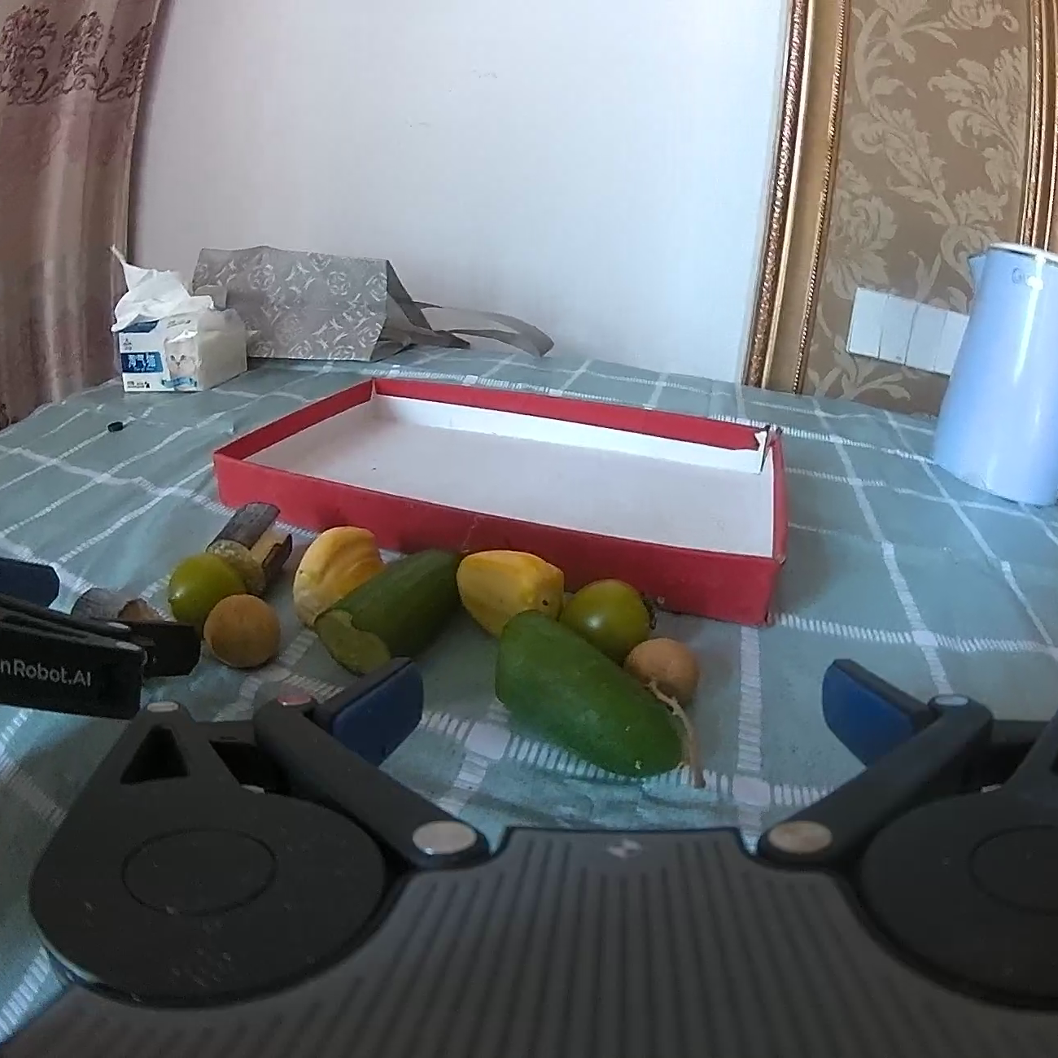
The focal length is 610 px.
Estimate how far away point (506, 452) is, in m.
0.42
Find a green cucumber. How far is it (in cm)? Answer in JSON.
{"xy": [557, 684], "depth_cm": 18.2}
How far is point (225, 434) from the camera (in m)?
0.41
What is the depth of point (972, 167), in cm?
62.0
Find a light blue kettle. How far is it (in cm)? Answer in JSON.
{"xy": [1013, 431], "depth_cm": 46.4}
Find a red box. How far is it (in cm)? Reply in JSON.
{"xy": [674, 504], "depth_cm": 36.7}
